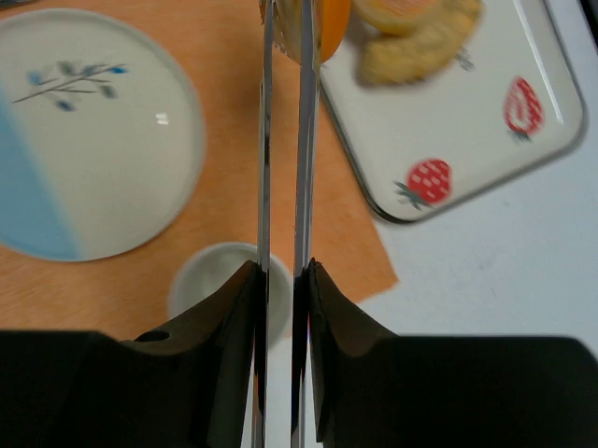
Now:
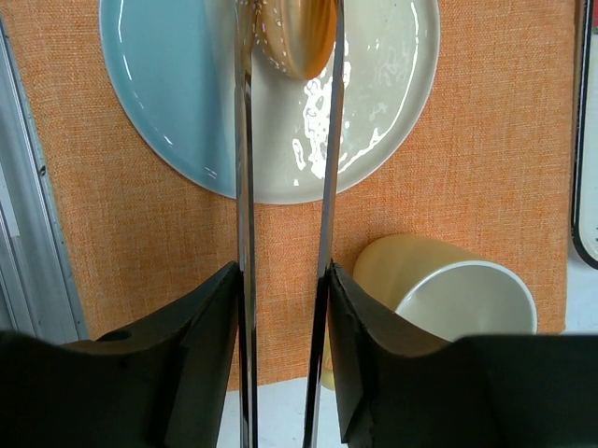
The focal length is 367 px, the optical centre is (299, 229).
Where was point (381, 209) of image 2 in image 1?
[206, 233]
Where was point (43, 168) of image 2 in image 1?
out of view
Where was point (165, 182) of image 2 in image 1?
[23, 265]
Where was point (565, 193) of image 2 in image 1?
[348, 175]
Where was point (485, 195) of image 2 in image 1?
[286, 197]
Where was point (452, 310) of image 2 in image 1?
hidden
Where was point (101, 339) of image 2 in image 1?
on the gripper
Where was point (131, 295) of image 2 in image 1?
hidden
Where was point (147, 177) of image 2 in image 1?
[7, 266]
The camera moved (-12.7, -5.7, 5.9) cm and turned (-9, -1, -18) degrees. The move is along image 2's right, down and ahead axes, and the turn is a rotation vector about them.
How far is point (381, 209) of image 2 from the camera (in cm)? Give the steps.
Same point in image 1: (206, 233)
Lens distortion: small
With the camera's turn undone = (206, 233) rotated by (9, 1, 18) degrees = (224, 148)
Parallax in x = 224 - 381 = -157 px
Pixels from centre = 224 - 299 = -75 px
Depth = (focal length * move right - pixels from centre * move ahead) / parallax = (367 * (-12.7) - (-75) * 5.9) / (-157) = (-4660.9 - (-442.5)) / (-157) = -4218.4 / (-157) = 26.9 cm
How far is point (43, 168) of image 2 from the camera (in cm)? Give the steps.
Same point in image 1: out of view, so can't triangulate
Depth: about 24.5 cm
